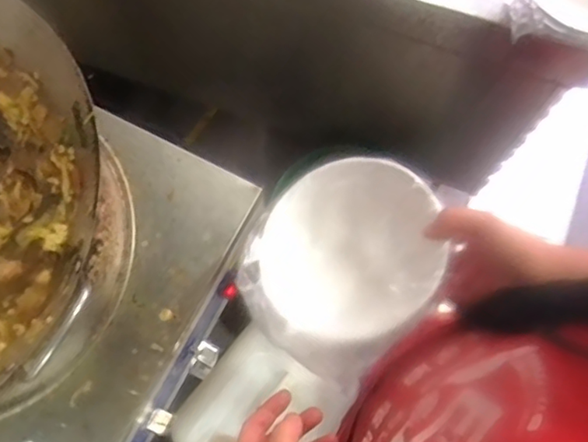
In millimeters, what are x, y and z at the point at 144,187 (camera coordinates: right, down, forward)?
(-194, -43, 767)

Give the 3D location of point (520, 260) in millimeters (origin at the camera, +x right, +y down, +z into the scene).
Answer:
(180, 31, 471)

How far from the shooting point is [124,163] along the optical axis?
774 mm

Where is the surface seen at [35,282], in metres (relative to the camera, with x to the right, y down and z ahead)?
(-0.248, 0.059, 0.569)

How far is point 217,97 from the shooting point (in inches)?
50.06

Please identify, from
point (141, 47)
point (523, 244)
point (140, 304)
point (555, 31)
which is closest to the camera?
point (523, 244)

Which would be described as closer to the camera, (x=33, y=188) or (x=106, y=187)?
(x=33, y=188)

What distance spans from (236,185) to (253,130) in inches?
23.45

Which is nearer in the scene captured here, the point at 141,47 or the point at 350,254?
the point at 350,254

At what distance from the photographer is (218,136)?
1.398 metres

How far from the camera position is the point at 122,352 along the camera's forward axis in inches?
28.21

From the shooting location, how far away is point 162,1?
1004mm

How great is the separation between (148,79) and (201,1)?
401mm

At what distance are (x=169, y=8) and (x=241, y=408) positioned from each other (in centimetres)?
70.3

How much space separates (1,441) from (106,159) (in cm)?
35.5

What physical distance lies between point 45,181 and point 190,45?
0.594m

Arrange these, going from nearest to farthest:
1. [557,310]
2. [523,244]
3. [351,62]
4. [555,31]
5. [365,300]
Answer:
1. [557,310]
2. [523,244]
3. [365,300]
4. [555,31]
5. [351,62]

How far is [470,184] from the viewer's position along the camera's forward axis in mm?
1166

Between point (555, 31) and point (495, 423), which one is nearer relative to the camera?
point (495, 423)

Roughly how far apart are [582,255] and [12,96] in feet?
1.873

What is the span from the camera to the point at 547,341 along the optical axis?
31.2 cm

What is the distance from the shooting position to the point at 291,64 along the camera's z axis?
103.6 centimetres

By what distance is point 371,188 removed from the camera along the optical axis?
0.545 m
